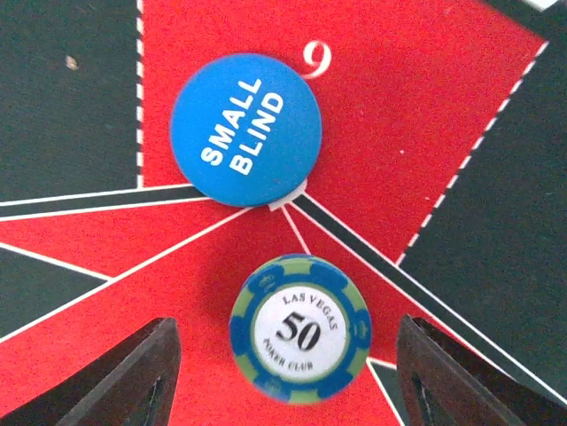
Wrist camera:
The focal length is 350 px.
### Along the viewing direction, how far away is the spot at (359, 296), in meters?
Approximately 0.096 m

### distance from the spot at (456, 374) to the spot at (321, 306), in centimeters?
Approximately 4.0 cm

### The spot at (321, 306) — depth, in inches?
Approximately 3.8 in

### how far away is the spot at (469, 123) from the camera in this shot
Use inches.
Approximately 4.4 in

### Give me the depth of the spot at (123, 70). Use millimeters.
Approximately 115 mm

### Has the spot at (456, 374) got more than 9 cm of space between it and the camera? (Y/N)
N

